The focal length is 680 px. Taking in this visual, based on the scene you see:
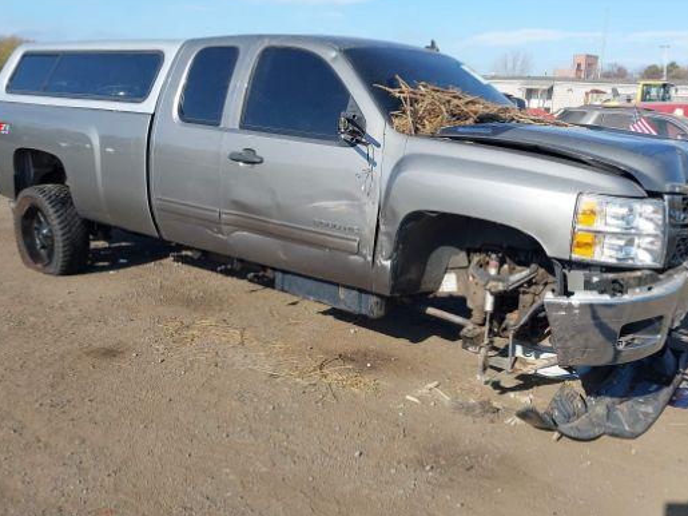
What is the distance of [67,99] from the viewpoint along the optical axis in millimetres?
5961

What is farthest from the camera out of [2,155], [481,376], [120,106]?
[2,155]

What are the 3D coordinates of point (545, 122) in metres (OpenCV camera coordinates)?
(1.43, -0.96, 4.80)

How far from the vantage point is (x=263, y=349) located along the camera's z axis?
4805 mm

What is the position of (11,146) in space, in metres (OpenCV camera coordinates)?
(-3.09, -1.04, 6.36)

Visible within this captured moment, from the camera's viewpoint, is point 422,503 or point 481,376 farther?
point 481,376

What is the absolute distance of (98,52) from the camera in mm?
5958

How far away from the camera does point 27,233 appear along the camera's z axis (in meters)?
6.49

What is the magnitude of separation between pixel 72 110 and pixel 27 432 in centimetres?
314

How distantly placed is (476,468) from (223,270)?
353 centimetres

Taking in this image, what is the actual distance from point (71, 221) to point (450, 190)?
3875 mm

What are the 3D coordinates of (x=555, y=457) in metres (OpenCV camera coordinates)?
(1.10, 1.04, 3.58)

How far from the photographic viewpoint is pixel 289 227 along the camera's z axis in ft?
14.4

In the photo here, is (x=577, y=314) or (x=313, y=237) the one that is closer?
(x=577, y=314)

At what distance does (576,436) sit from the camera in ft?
12.2

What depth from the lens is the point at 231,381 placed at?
4283mm

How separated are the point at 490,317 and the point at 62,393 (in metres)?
2.57

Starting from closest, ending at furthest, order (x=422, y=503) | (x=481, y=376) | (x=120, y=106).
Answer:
1. (x=422, y=503)
2. (x=481, y=376)
3. (x=120, y=106)

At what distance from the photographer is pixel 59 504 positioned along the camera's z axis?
3.04m

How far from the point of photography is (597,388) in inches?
155

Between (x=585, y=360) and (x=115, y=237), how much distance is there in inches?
238

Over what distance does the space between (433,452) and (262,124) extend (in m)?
2.36

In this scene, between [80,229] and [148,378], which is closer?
[148,378]
